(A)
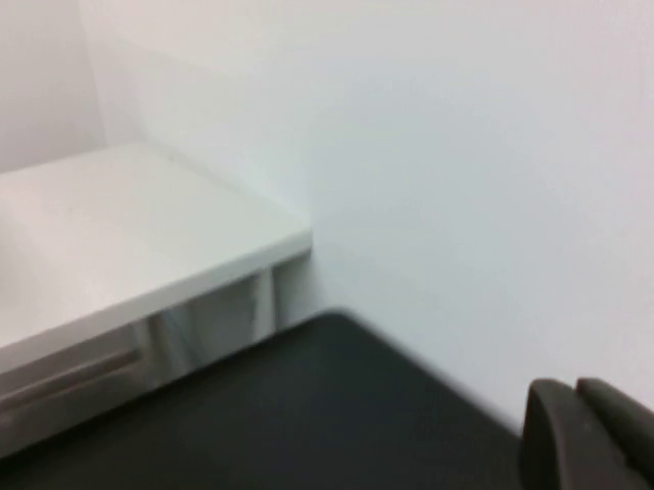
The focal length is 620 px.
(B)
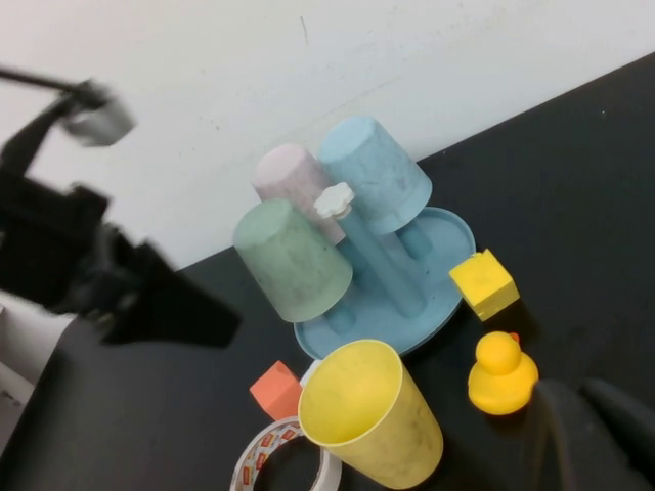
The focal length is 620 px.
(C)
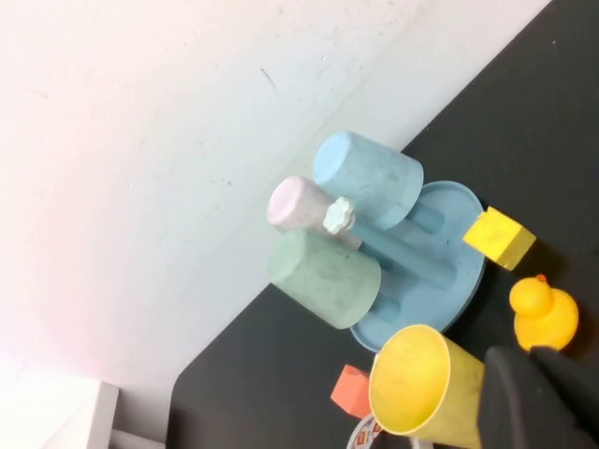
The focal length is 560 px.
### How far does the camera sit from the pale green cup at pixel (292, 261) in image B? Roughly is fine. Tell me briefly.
0.40 m from the camera.

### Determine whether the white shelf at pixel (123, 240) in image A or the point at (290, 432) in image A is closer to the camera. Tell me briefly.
The point at (290, 432) in image A, I think.

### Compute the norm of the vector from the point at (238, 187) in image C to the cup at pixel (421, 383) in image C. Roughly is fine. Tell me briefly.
They're about 0.30 m apart.

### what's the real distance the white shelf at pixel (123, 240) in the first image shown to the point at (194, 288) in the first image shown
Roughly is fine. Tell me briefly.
It's about 0.14 m.

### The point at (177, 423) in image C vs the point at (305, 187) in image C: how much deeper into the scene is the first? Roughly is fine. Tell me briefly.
About 0.27 m further away.

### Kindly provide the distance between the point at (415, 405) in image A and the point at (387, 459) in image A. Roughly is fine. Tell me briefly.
Roughly 0.08 m.

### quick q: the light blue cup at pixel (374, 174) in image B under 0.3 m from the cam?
no

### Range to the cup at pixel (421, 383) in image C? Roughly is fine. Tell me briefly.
Depth: 0.36 m.

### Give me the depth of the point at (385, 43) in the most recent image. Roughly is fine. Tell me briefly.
The point at (385, 43) in the most recent image sits about 0.51 m away.

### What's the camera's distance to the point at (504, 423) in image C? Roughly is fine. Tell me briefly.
Roughly 0.10 m.

